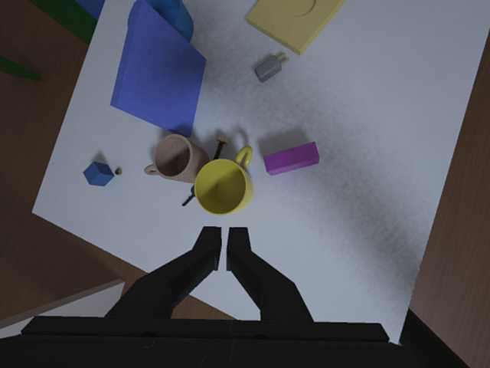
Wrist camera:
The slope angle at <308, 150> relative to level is 0 degrees.
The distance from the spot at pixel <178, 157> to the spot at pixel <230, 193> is 132 millimetres.
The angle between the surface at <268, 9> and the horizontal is 0 degrees.
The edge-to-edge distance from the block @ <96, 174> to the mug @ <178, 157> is 117 millimetres.
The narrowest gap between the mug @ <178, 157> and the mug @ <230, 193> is 22 millimetres.
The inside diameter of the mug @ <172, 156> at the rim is 68 millimetres.
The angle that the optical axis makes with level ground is 72 degrees.
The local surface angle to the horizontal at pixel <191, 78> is 75 degrees.
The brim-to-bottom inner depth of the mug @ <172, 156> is 64 millimetres.
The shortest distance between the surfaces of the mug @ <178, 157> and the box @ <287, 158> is 112 millimetres.
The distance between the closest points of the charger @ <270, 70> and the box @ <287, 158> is 147 millimetres.
